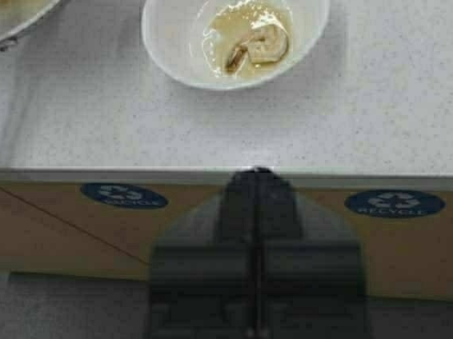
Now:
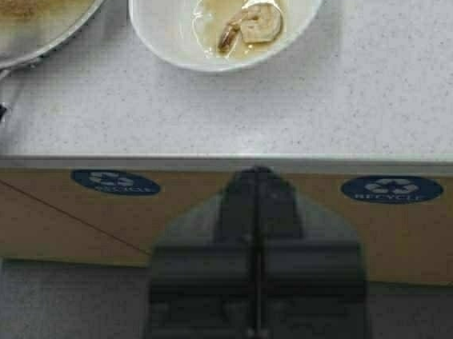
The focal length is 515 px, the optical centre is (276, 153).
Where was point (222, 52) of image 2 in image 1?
[229, 71]
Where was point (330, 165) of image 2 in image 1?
[334, 181]
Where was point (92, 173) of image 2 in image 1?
[101, 187]
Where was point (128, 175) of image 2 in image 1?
[136, 188]
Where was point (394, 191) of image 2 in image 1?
[396, 205]
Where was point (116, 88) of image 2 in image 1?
[128, 105]
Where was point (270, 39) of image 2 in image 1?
[277, 59]
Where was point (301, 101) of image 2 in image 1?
[306, 119]
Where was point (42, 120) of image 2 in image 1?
[56, 135]
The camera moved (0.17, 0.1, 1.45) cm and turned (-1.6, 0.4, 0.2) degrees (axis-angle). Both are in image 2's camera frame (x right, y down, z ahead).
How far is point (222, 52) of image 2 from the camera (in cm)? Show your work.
Same point in image 1: (229, 71)
Lens distortion: small
Without the rotation = (229, 71) rotated by (1.6, -0.4, -0.2) degrees = (225, 56)
Parallax in y = 56 - 52 = 4 px, too small to triangulate
Estimated depth ~ 40.3 cm
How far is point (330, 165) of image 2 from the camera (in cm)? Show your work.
Same point in image 1: (334, 181)
Lens distortion: small
Without the rotation = (334, 181) rotated by (1.6, -0.4, -0.2) degrees = (330, 166)
Parallax in y = 166 - 165 = 1 px, too small to triangulate
Estimated depth ~ 38.8 cm
